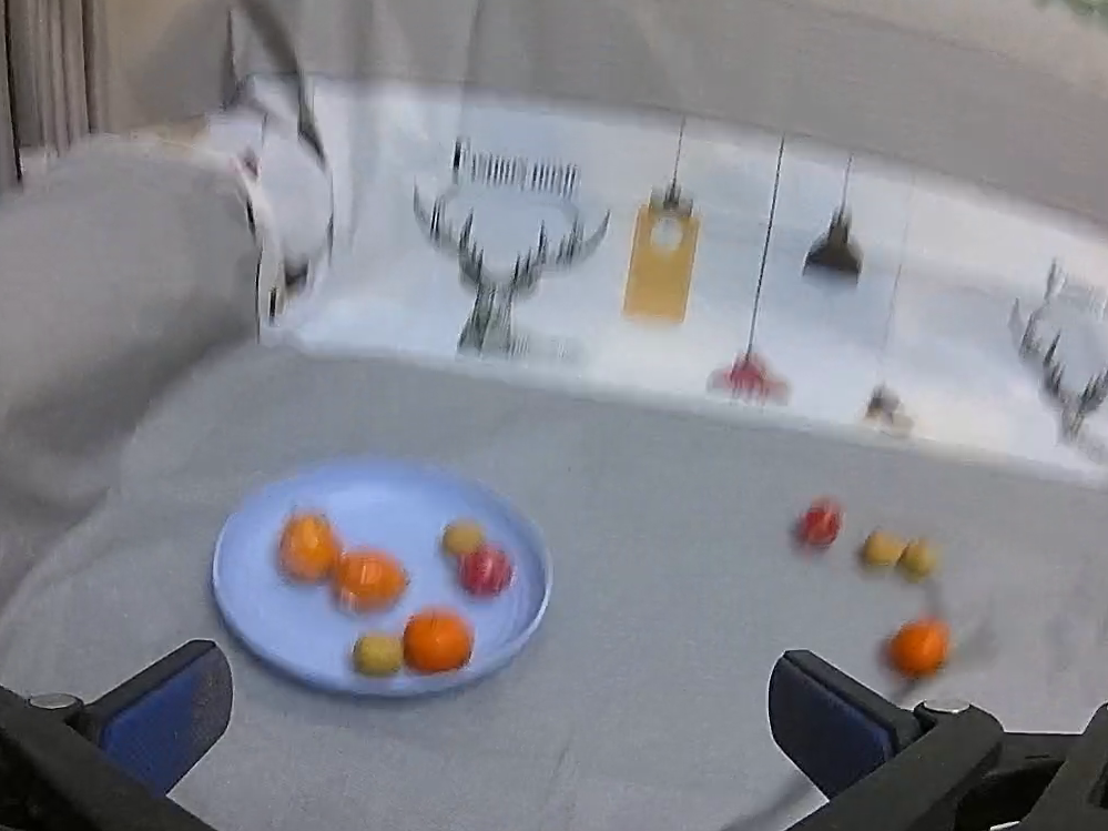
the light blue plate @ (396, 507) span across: 19.7cm
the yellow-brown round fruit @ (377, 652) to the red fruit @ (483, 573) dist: 9.0cm
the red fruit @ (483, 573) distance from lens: 48.2cm
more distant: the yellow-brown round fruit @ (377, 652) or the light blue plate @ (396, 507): the light blue plate
